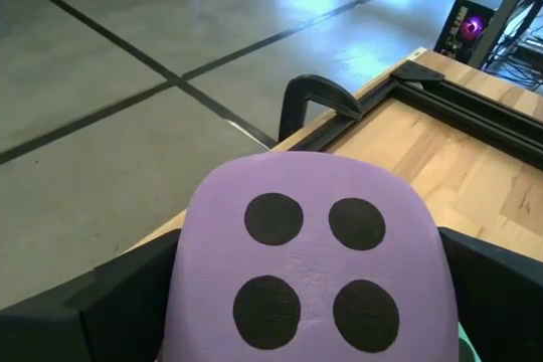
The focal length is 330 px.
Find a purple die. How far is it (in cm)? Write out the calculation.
Position in the image: (312, 278)
Opposite edges: (176, 256), (444, 256)
Span in pixels = 444 − 176 = 268 px
Actual span ≈ 7.4 cm
Distance = focal length × actual span / span in pixels = 330 × 7.4 / 268 = 9.1 cm
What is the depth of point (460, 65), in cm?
54.3
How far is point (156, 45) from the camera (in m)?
2.236
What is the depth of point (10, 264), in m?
1.130
